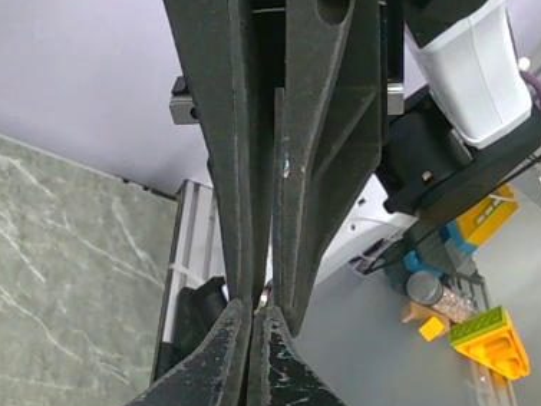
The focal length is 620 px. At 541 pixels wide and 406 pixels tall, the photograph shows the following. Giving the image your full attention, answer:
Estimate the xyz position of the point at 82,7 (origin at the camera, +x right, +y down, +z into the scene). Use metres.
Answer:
(-0.213, -0.221, 0.722)

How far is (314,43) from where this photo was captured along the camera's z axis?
0.15 m

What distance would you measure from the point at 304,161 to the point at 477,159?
35.5cm

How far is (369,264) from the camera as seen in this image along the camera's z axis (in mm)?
962

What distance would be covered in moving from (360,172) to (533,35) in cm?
69.4

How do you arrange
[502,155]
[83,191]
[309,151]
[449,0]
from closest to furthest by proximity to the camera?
[309,151]
[449,0]
[502,155]
[83,191]

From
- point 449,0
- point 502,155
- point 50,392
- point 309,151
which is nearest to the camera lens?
point 309,151

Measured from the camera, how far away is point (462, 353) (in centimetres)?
97.0

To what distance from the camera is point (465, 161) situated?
18.78 inches

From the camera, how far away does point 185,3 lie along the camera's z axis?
0.501 feet

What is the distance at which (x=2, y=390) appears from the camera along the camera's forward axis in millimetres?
599

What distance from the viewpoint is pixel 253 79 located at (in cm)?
15.9

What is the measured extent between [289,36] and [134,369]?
1.964 ft

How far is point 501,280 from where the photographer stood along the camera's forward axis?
4.362 feet

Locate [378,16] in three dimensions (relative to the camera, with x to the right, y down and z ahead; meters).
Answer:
(0.029, -0.049, 0.167)

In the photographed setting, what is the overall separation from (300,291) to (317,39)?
0.199ft

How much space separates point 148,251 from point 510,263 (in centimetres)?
82.3

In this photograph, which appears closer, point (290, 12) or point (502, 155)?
point (290, 12)

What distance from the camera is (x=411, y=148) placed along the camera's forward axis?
1.632ft

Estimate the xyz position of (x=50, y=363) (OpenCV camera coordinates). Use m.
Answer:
(-0.229, 0.168, 0.640)

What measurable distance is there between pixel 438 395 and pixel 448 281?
19.0 cm

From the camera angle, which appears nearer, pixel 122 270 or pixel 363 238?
pixel 363 238

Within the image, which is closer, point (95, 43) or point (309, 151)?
point (309, 151)
